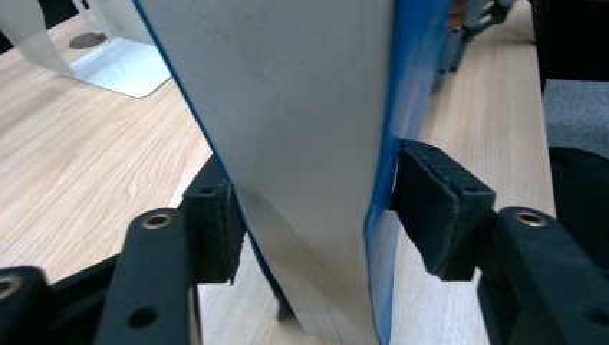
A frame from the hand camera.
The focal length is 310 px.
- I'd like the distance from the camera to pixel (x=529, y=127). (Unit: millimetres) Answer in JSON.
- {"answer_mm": 249}
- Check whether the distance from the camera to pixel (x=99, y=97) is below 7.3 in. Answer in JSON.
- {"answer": false}
